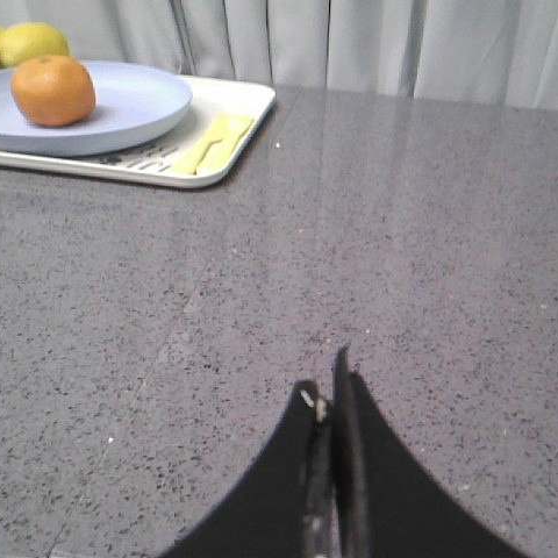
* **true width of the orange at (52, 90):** 6.9 centimeters
